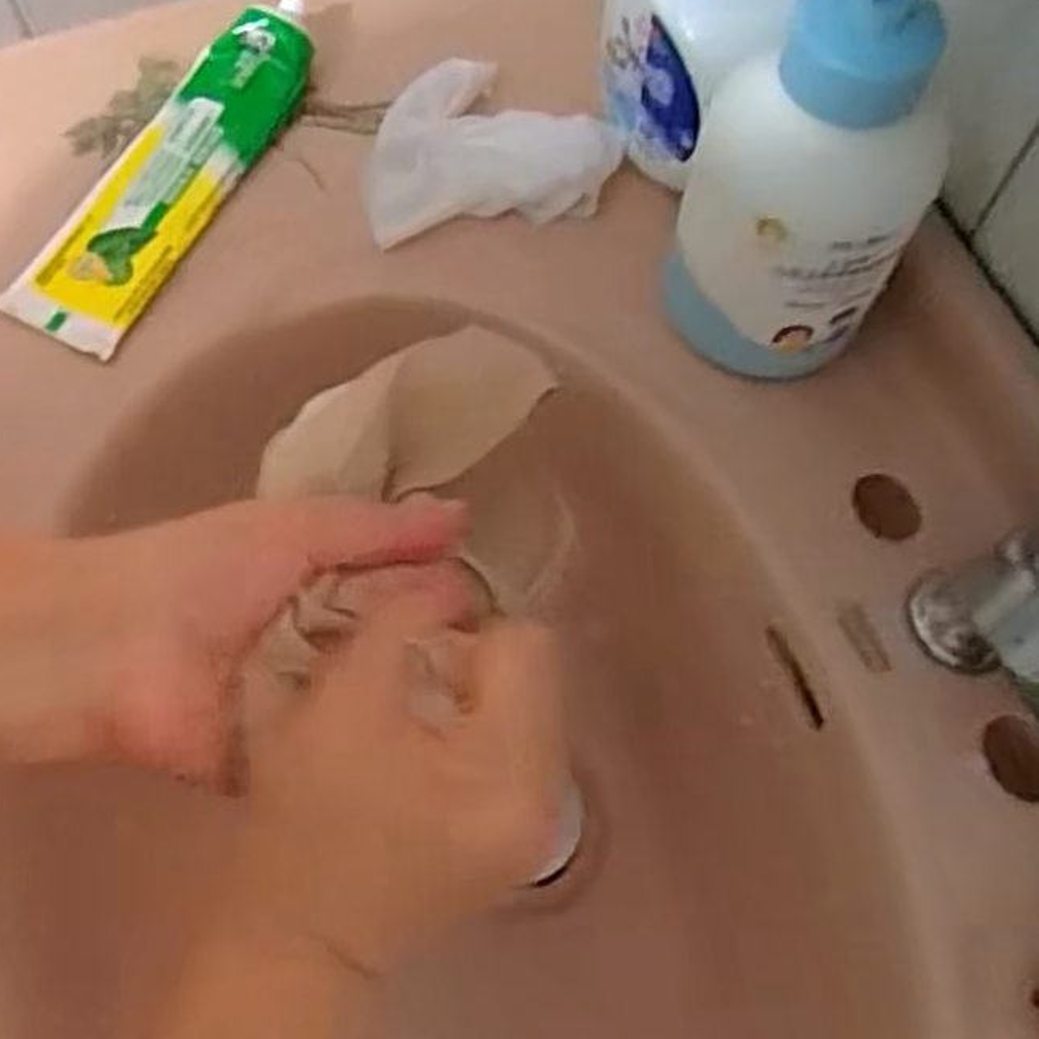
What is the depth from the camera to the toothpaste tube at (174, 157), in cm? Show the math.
Edge pixels: (303, 3), (33, 331)
Physical span across the view ≈ 19.1 cm
Span in pixels = sqrt((303 - 33)^2 + (331 - 3)^2) = 425 px
Focal length ≈ 1140 px
Depth = focal length * physical span / span in pixels = 1140 * 19.1 / 425 = 51.2 cm
